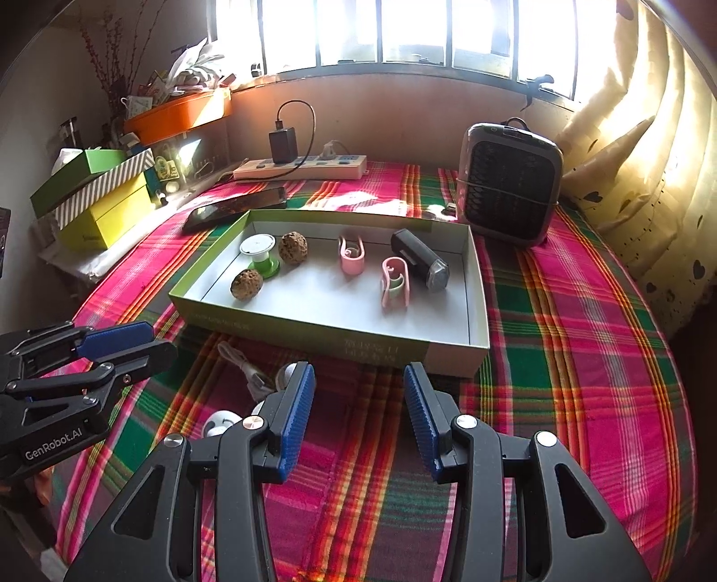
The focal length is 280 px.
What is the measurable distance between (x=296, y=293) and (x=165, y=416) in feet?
0.50

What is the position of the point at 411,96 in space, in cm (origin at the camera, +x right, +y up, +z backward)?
(11.1, 41.1, -43.6)

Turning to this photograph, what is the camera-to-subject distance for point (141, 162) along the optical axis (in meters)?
0.34

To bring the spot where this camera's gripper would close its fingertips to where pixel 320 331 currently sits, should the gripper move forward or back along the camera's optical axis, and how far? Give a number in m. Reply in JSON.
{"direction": "forward", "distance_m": 0.039}

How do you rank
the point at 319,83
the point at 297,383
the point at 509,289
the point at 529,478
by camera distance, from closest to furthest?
the point at 529,478 → the point at 297,383 → the point at 509,289 → the point at 319,83

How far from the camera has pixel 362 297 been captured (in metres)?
0.23

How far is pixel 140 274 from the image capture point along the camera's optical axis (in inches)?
11.00

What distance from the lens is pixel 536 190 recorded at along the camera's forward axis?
0.23 meters

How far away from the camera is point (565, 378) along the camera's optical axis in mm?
163

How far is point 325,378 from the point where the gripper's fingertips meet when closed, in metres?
0.06

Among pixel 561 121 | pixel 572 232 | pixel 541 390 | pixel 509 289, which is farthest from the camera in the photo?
pixel 561 121

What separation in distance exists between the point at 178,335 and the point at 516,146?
1.215 ft

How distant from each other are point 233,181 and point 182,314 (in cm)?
39.6

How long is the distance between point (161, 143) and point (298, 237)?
1.751ft

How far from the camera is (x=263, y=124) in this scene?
0.55 meters

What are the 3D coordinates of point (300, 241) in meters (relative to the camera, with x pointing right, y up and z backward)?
(-0.052, 0.055, -0.252)

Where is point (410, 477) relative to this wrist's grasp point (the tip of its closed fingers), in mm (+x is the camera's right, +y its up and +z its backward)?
(29, -63, -1)

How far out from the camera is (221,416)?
0.14 meters

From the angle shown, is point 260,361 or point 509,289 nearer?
point 260,361

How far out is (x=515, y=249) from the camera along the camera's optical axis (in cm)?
28.0

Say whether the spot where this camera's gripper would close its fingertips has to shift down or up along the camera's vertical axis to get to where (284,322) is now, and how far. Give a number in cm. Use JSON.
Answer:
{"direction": "up", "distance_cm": 2.3}

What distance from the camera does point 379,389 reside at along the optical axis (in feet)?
0.56

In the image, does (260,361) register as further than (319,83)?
No

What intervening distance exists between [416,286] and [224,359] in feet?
0.55

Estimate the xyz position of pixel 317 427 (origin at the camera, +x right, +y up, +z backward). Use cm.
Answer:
(-2.3, -7.7, -15.5)

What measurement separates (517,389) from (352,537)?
5.62 inches

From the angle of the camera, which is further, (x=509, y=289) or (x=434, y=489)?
(x=509, y=289)
